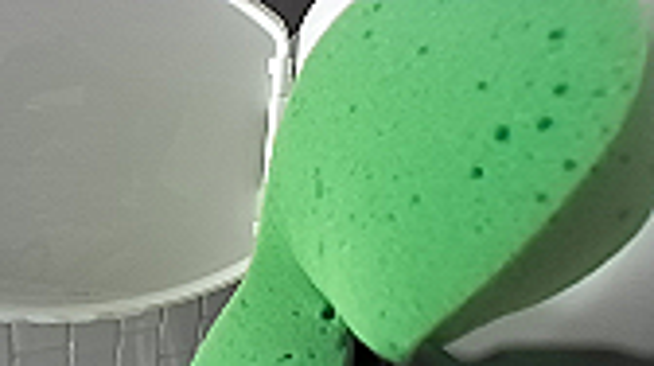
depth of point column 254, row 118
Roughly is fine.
About 41 centimetres.
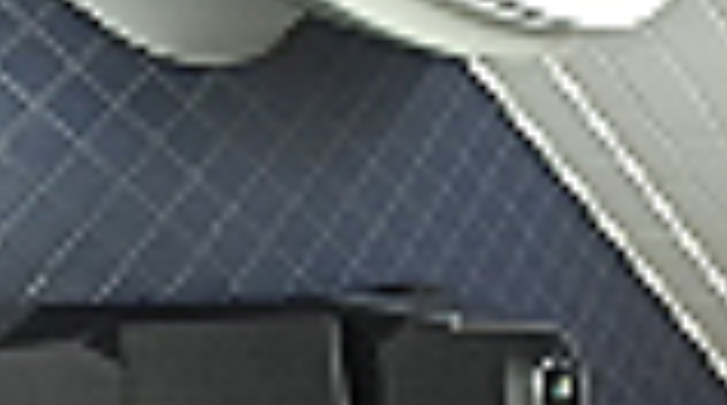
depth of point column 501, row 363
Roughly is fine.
About 70 centimetres.
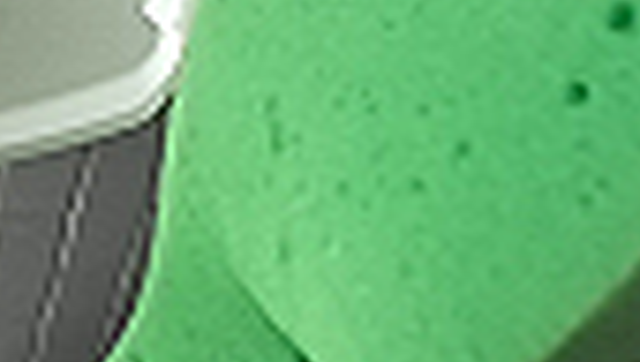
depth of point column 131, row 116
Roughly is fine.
About 25 centimetres.
